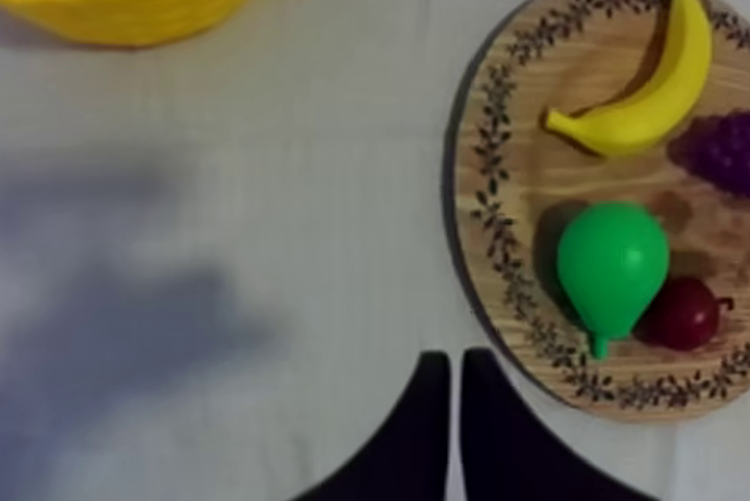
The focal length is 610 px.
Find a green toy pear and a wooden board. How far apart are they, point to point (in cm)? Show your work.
Green toy pear: at (614, 248), depth ~ 33.7 cm
Wooden board: at (570, 54), depth ~ 37.9 cm
Difference across the image ~ 13.0 cm
Depth difference = 37.9 - 33.7 = 4.2 cm
Total distance = sqrt(difference across the image**2 + depth difference**2) = sqrt(13.0**2 + 4.2**2) = 13.7 cm
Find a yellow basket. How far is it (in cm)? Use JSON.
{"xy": [134, 3], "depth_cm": 23.0}
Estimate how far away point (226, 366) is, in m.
0.334
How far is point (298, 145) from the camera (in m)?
0.344
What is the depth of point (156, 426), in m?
0.321
